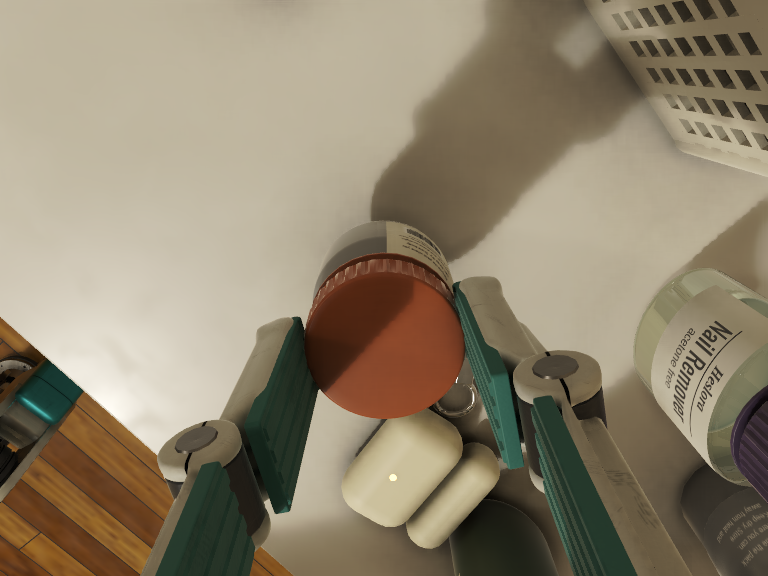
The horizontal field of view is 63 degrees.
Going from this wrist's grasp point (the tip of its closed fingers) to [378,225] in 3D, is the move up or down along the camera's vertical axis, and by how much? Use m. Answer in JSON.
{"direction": "up", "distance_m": 0.042}

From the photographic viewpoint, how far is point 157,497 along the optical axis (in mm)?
1258

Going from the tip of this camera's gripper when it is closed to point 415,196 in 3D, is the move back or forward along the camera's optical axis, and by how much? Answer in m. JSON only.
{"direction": "forward", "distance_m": 0.081}

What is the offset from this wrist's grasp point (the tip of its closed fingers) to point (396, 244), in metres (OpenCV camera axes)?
(0.004, -0.034, 0.028)

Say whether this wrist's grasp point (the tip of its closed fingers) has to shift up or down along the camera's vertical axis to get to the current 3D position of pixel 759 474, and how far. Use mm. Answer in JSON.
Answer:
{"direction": "down", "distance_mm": 34}

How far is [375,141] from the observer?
245 millimetres

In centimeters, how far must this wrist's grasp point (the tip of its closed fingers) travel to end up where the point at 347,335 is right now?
1.4

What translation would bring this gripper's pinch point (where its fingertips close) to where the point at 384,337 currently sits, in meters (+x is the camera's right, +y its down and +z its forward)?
(0.000, -0.007, 0.007)

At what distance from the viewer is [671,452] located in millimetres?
295

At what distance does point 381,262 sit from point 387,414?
0.148 ft

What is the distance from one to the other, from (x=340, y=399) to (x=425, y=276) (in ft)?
0.144

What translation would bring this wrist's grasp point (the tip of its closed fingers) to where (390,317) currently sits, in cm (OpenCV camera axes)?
(0.2, -1.2, 0.5)

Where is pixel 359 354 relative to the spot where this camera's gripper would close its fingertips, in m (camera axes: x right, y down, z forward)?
(-0.007, -0.002, 0.009)

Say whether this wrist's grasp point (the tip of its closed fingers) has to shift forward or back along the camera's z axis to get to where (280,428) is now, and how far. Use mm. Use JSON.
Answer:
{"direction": "back", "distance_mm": 28}

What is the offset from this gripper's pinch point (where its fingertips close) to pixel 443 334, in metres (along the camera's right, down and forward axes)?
(0.016, -0.007, 0.007)

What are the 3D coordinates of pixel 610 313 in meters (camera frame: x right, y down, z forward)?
(0.097, 0.011, 0.271)

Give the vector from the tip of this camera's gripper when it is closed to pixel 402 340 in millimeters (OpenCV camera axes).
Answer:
(5, -6, 7)

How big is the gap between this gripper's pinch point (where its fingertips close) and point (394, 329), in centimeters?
1.1

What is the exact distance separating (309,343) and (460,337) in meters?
0.043

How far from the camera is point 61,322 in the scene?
26.8 centimetres
